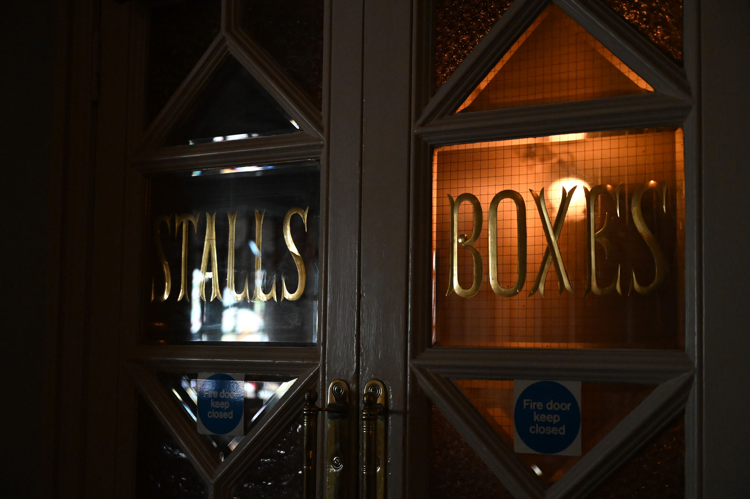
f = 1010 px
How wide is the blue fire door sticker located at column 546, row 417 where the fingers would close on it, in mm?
82
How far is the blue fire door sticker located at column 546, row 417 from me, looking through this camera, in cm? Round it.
122
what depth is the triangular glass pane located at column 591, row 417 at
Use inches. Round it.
48
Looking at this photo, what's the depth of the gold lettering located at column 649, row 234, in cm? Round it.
121
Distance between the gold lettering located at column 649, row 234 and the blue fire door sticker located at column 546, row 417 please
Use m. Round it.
0.25
